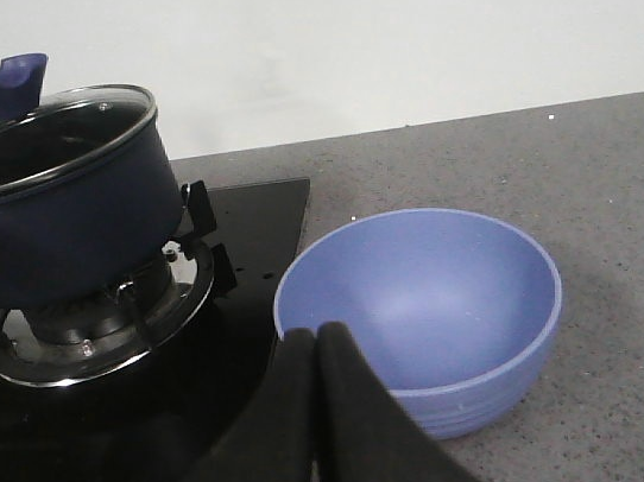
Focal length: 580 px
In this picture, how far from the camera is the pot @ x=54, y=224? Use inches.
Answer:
Depth: 13.7 in.
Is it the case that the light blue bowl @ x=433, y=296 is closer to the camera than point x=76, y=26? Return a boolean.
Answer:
True
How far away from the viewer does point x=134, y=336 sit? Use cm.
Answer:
About 41.7 cm.
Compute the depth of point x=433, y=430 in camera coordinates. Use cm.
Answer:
Estimated at 27.2 cm.
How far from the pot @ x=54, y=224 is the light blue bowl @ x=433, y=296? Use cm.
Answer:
Estimated: 24.0 cm.
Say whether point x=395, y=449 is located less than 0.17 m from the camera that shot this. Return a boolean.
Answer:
True
